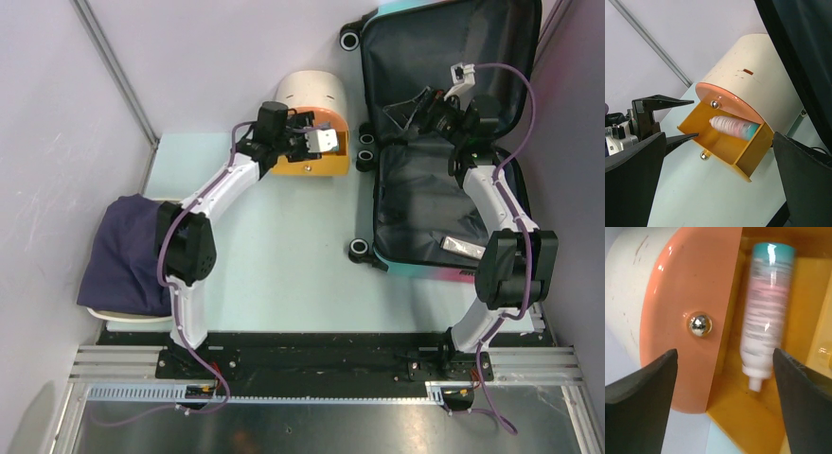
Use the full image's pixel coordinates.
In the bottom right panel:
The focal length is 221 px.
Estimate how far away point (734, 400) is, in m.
0.277
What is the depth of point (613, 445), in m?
0.067
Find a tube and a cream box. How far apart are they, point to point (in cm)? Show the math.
Tube: pixel (767, 307), depth ≈ 22.4 cm
Cream box: pixel (630, 278), depth ≈ 20.7 cm
Difference across the image ≈ 13.4 cm
Depth difference = 22.4 − 20.7 = 1.7 cm
Total distance = √(difference across the image² + depth difference²) = √(13.4² + 1.7²) = 13.5 cm
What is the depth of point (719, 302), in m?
0.223
